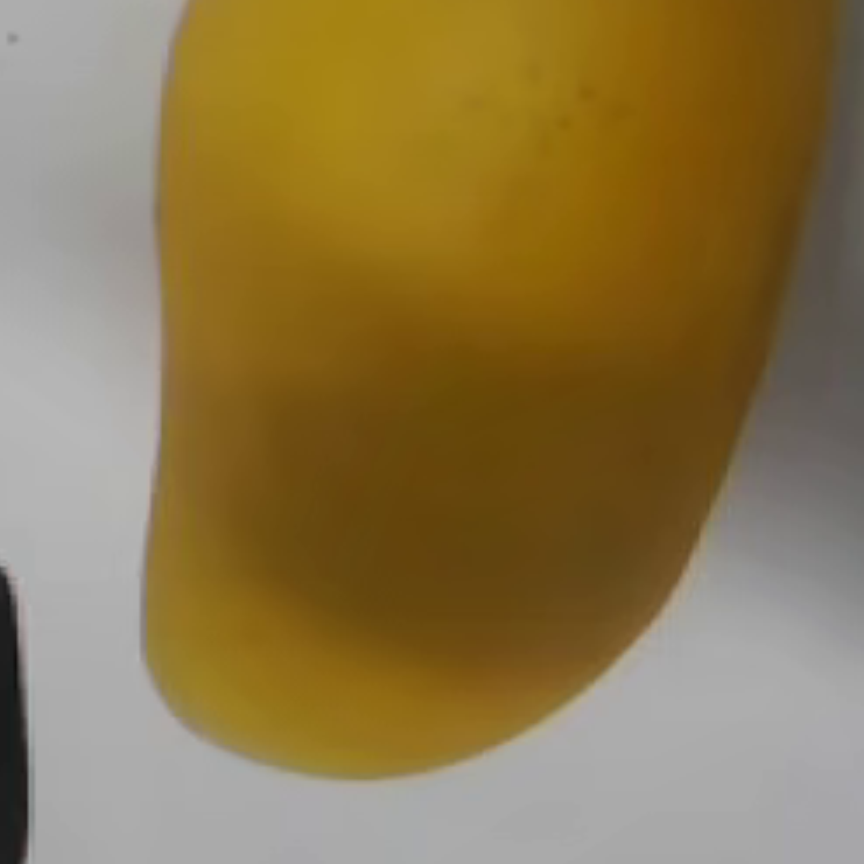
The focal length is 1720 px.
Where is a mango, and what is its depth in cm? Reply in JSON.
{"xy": [501, 85], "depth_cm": 14.7}
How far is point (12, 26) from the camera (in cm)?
20.5
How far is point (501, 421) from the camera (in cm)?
15.5
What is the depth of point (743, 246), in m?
0.16
